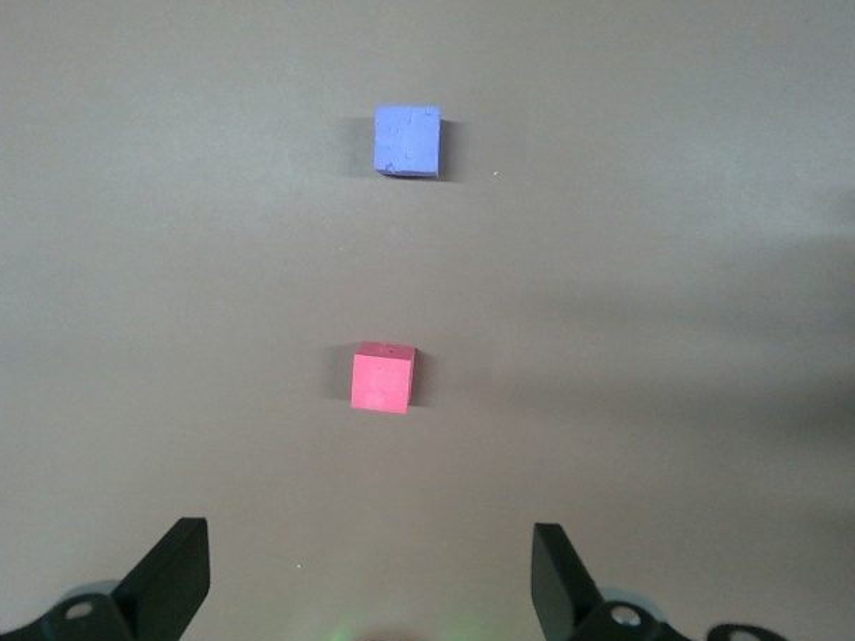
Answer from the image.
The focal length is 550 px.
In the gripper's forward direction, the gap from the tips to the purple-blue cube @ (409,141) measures 37.7 centimeters.
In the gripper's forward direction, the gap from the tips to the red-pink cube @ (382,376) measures 40.8 centimeters.
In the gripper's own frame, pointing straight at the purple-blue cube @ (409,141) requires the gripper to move up.
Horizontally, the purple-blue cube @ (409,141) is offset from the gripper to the right.
